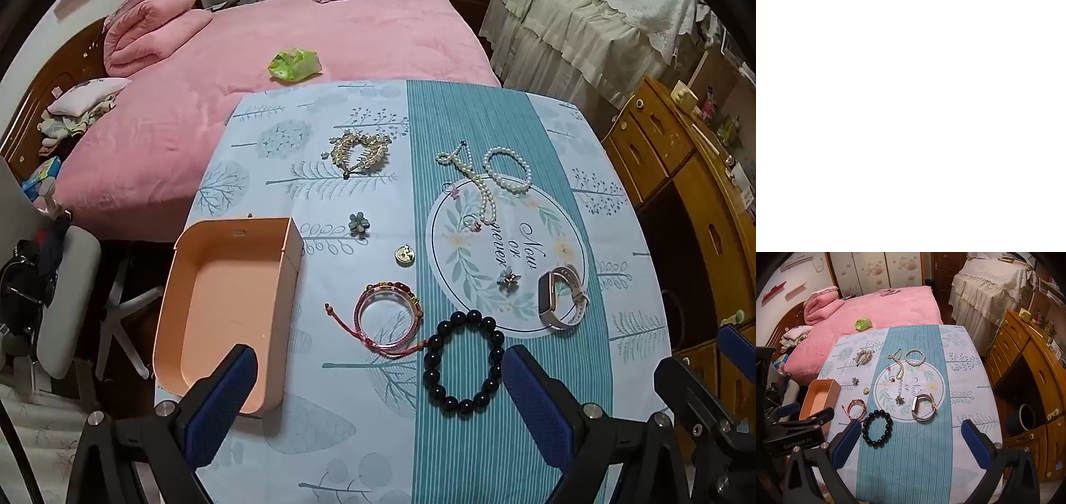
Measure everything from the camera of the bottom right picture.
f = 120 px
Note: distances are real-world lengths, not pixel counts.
pixel [846, 466] → pixel [984, 379] length	47.4 centimetres
front-most of pixel [960, 393], pixel [950, 295]	Pixel [960, 393]
lens-to-pixel [984, 379] distance	32.6 centimetres
pixel [898, 420] distance from pixel [950, 295]	249.3 centimetres
